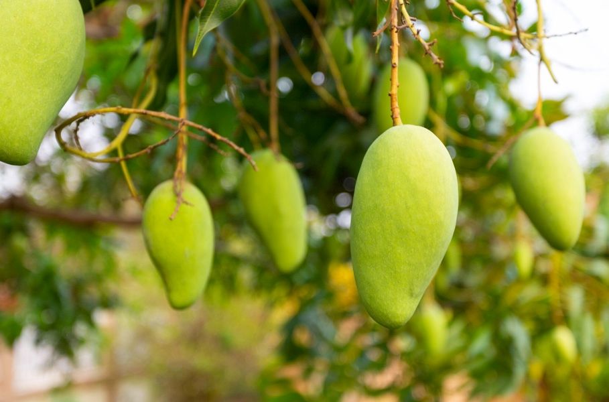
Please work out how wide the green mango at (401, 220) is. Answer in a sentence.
I'd estimate 0.062 m.
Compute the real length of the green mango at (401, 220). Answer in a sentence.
That's around 0.122 m.
